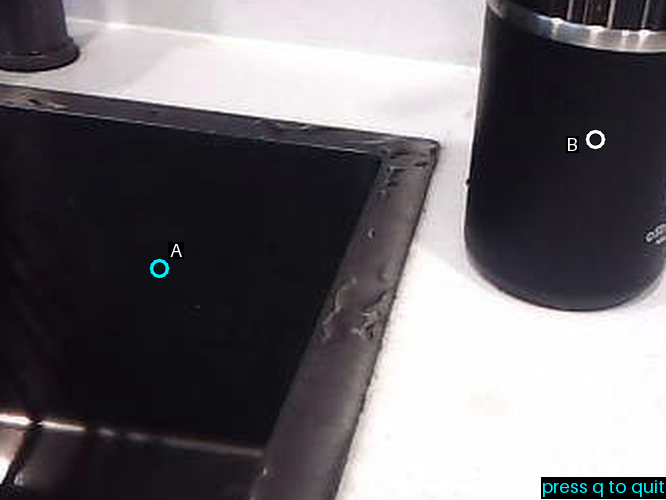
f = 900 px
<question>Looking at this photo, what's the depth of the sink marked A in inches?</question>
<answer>Its depth is about 20 inches.</answer>
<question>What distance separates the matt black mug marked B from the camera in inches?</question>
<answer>The matt black mug marked B sits about 12 inches away.</answer>
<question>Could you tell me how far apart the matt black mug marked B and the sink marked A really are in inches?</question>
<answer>About 11 inches apart.</answer>
